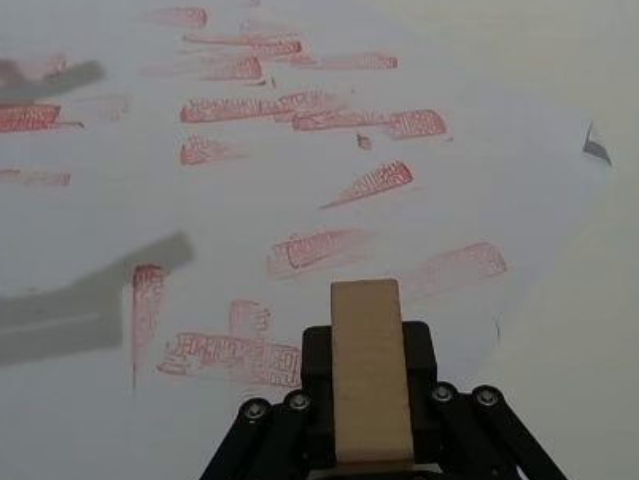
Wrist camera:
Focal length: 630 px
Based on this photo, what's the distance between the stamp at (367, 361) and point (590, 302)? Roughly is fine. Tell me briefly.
~9 centimeters

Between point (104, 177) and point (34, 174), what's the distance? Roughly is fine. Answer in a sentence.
I'd say 2 centimeters.

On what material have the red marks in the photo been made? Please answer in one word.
Paper

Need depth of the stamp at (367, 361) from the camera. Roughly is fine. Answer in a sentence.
Its depth is about 15 centimeters.

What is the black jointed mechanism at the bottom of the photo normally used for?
It is normally used to grasp and hold objects.

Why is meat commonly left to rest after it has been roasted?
Resting allows the juices to redistribute so that the meat remains moist when it is carved.

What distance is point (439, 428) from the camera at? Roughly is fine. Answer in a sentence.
It's roughly 14 centimeters from the lens.

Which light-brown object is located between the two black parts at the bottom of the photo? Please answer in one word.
Block

